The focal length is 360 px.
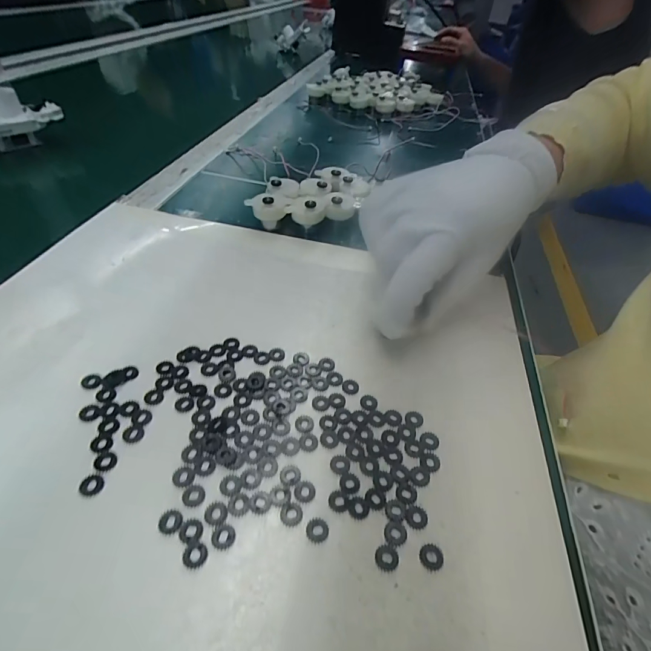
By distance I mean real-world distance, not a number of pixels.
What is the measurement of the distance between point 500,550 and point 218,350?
7.61 inches

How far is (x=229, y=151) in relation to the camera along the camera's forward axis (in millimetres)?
468

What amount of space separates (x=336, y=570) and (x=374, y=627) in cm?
2.5

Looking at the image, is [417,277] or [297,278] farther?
[297,278]

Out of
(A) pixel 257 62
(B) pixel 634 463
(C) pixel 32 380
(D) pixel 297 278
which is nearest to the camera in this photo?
(B) pixel 634 463

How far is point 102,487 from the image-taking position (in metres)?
0.18

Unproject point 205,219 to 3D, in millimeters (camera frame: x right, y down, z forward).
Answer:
(-118, -104, 358)

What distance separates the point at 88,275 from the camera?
286 millimetres

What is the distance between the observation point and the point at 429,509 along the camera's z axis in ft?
0.60

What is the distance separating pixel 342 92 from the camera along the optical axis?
0.62 meters

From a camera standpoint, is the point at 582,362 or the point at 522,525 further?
the point at 582,362

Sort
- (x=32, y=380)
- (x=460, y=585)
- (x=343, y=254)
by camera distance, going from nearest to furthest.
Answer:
(x=460, y=585) → (x=32, y=380) → (x=343, y=254)

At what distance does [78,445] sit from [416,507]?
0.18 m

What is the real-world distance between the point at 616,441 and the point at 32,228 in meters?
0.93

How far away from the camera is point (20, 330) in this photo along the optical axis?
0.24 metres

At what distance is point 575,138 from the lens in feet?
0.86

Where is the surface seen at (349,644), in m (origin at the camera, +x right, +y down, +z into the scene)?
(0.010, 0.129, 0.147)

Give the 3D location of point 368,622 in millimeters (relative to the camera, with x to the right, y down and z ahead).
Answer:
(18, 125, 153)

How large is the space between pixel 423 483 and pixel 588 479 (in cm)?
9.9

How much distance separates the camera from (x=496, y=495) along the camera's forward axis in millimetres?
193

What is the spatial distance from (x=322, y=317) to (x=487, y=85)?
1240mm

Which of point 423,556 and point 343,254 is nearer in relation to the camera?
point 423,556

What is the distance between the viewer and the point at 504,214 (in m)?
0.23
